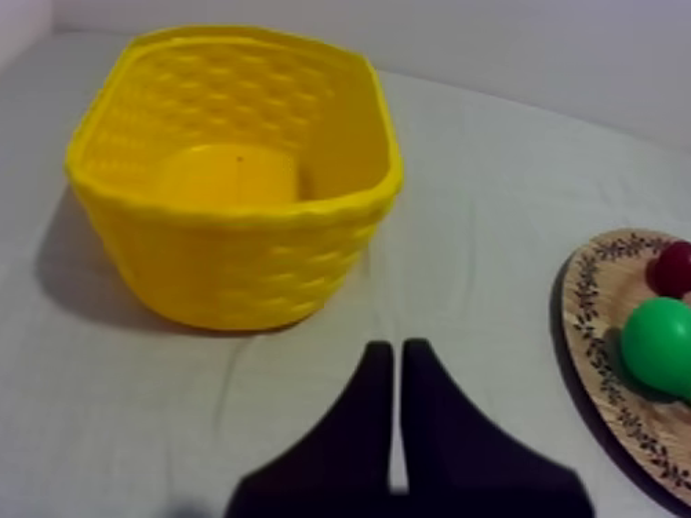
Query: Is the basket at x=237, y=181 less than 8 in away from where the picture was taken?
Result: No.
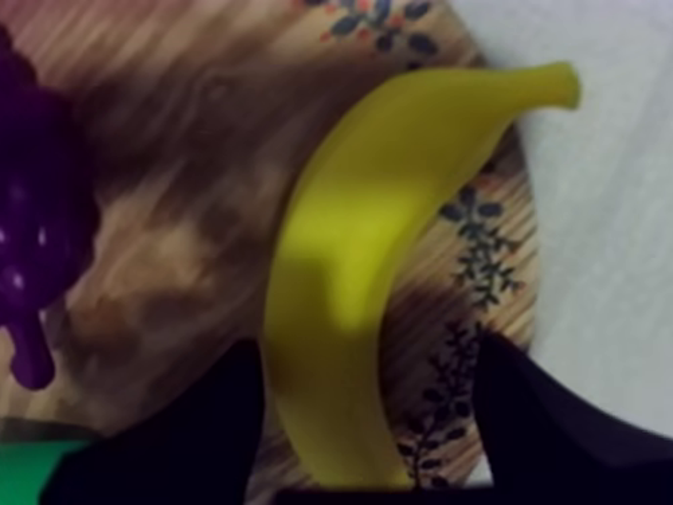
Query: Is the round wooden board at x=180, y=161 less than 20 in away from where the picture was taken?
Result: Yes.
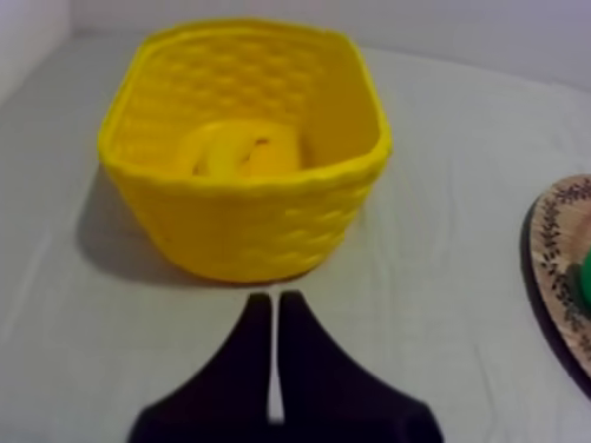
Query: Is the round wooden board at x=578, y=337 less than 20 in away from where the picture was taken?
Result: Yes.
